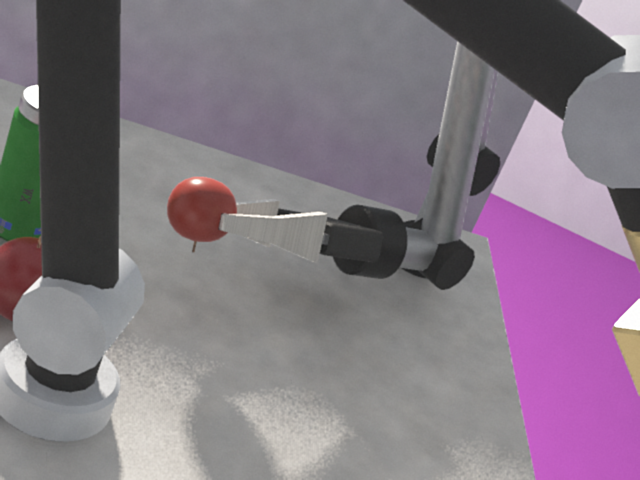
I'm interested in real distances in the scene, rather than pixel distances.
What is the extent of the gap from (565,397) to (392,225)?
1803 mm

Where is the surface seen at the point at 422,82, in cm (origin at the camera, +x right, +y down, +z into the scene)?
(12.2, -18.8, 151.4)

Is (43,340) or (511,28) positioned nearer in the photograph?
(511,28)

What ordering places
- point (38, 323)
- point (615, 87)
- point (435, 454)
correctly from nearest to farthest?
point (615, 87) → point (38, 323) → point (435, 454)

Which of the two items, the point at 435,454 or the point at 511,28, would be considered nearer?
the point at 511,28

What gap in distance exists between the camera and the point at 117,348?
3.503ft

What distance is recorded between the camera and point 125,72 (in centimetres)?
151.5

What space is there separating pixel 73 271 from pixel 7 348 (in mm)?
111

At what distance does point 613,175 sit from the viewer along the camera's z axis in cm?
73.8

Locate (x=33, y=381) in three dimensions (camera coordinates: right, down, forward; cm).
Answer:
(-21.2, 10.5, 94.0)

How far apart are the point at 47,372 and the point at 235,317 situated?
0.873 ft

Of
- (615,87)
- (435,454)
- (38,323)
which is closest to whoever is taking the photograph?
(615,87)

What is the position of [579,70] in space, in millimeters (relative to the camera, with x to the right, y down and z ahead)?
(150, -98, 732)

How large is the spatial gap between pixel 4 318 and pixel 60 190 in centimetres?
22.3

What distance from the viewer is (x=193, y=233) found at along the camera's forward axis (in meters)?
1.081

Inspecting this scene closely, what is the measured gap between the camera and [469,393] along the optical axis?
1.198m

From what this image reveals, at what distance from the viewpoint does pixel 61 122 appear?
0.845m

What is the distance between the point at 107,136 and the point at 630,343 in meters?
0.369

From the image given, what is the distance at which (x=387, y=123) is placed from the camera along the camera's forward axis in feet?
5.057

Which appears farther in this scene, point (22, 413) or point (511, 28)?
point (22, 413)

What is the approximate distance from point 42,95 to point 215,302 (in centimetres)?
37.6

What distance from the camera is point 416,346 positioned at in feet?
4.054

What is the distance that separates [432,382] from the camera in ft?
3.910
